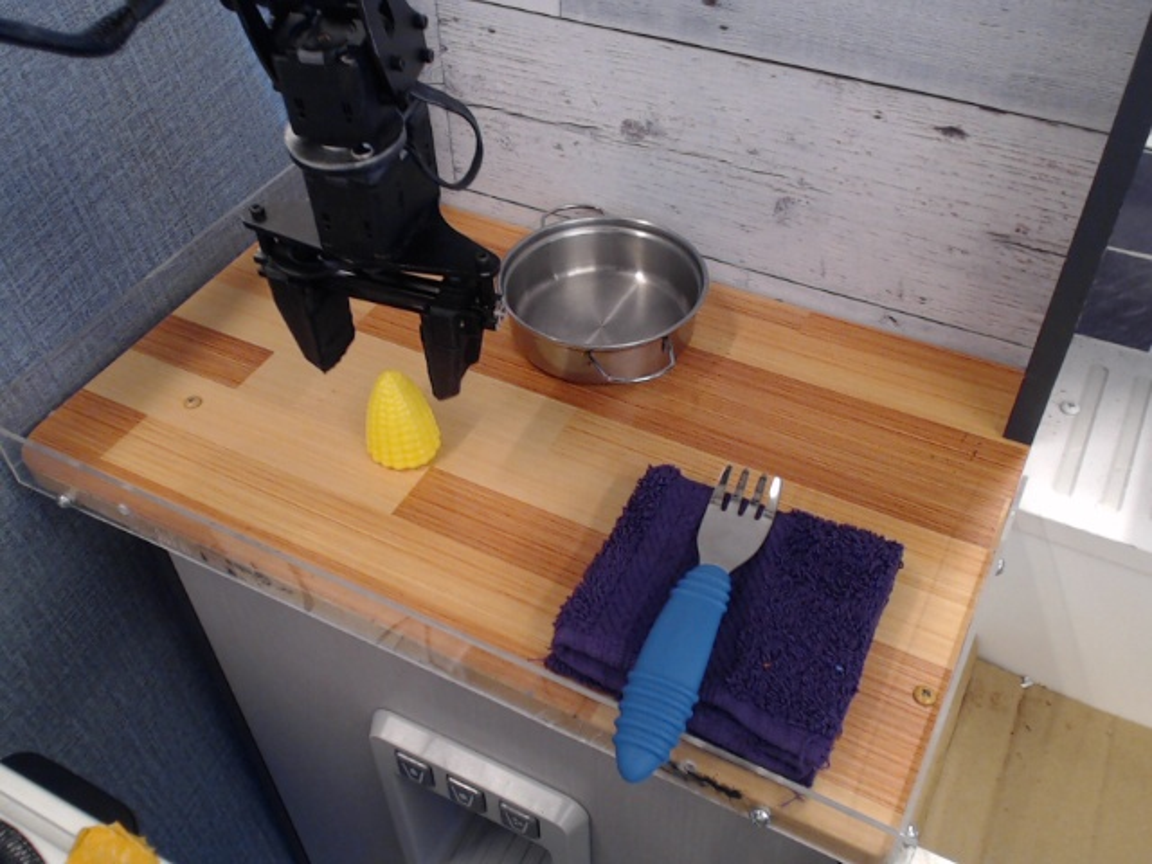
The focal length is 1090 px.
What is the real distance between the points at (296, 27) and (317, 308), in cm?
11.6
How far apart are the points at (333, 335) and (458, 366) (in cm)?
6.6
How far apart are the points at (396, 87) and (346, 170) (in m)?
0.031
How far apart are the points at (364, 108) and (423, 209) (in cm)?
6.4
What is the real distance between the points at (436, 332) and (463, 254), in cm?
3.0
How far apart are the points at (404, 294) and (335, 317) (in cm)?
5.2
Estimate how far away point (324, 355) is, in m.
0.447
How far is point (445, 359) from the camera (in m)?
0.413
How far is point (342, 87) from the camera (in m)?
0.341
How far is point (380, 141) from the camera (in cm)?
36.3
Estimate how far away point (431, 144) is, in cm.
40.0
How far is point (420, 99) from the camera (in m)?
0.384
